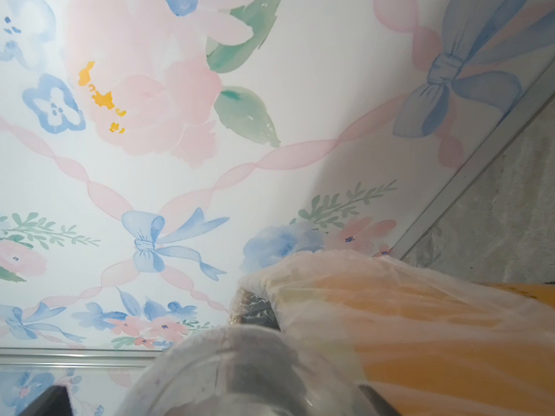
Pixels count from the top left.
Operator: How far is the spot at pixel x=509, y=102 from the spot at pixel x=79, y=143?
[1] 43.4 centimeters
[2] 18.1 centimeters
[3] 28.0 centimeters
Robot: [1]
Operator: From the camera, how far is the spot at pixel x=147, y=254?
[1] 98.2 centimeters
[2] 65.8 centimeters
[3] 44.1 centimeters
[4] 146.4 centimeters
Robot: [3]
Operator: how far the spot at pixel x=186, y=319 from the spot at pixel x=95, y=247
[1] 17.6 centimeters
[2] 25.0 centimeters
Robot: [2]
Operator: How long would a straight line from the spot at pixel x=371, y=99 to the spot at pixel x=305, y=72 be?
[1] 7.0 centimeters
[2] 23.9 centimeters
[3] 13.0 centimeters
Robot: [1]
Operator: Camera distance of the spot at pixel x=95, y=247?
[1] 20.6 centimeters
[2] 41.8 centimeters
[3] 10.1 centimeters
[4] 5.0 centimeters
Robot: [2]
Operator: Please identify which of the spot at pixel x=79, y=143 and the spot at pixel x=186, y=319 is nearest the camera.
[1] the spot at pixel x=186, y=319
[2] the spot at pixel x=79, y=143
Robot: [2]
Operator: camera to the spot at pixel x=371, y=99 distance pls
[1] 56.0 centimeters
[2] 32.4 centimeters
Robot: [2]
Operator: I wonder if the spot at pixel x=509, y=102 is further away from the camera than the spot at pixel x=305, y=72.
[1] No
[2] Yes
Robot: [2]
